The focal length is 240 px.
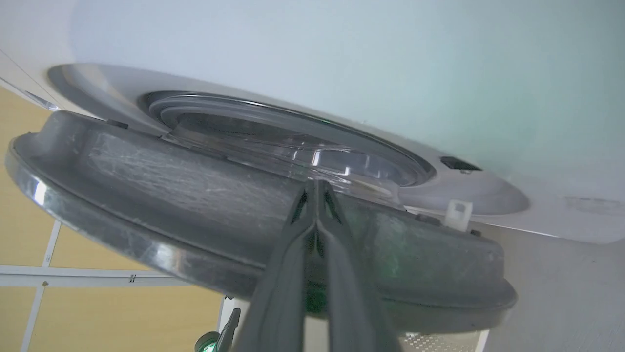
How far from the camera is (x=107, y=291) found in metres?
0.80

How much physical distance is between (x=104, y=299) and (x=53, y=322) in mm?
144

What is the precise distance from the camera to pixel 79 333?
0.75 meters

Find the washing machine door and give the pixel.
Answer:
(161, 191)

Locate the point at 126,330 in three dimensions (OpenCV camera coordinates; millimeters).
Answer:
(-653, 559, 822)

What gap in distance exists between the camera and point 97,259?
2.620 feet

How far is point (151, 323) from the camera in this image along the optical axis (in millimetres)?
867

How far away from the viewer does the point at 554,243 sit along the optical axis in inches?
17.32

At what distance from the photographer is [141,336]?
2.768ft

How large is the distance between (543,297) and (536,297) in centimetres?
1.1

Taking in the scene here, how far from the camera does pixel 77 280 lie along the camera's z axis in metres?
0.76

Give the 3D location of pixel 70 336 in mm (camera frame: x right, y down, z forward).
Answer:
(-784, 532, 731)

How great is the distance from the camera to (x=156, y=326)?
0.88 metres
